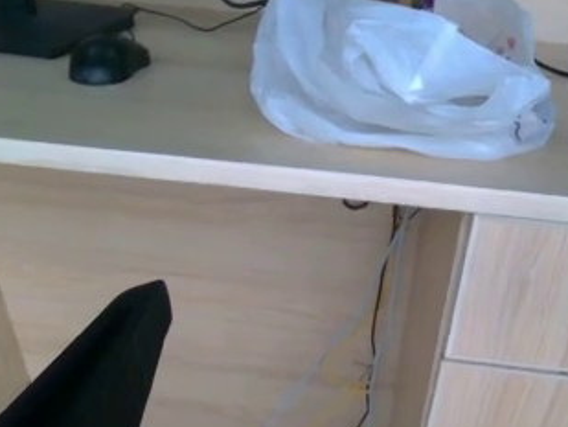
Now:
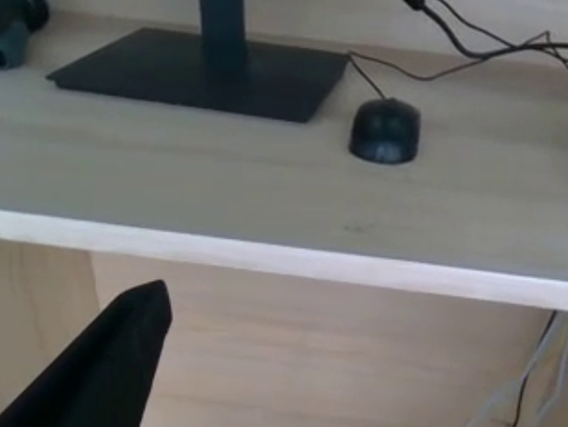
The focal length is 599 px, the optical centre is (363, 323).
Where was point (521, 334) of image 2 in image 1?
[365, 276]
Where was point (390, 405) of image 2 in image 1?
[261, 350]
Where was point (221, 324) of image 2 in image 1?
[98, 273]
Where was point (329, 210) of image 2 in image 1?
[1, 113]
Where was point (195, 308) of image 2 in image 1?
[72, 257]
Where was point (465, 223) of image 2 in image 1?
[113, 122]
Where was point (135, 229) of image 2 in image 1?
out of view
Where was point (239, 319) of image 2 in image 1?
[113, 267]
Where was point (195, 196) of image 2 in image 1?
out of view
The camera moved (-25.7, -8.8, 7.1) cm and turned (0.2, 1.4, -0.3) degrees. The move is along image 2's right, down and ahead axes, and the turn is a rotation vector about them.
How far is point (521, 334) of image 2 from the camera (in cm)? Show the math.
Same point in image 1: (365, 276)
Lens distortion: small
Without the rotation = (365, 276) rotated by (-0.2, -1.4, 0.3) degrees = (351, 278)
Shift in x = 351 - 521 = -170 px
Pixels from centre = 351 - 363 = -12 px
Depth = (focal length × move right - pixels from centre × move ahead) / shift = (599 × (-25.7) - (-12) × 7.1) / (-170) = (-15394.3 - (-85.2)) / (-170) = -15309.1 / (-170) = 90.1 cm
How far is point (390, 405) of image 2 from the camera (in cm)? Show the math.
Same point in image 1: (261, 350)
Lens distortion: small
Without the rotation = (261, 350) rotated by (-0.2, -1.4, 0.3) degrees = (246, 352)
Shift in x = 246 - 390 = -144 px
Pixels from centre = 246 - 363 = -117 px
Depth = (focal length × move right - pixels from centre × move ahead) / shift = (599 × (-25.7) - (-117) × 7.1) / (-144) = (-15394.3 - (-830.7)) / (-144) = -14563.6 / (-144) = 101.1 cm
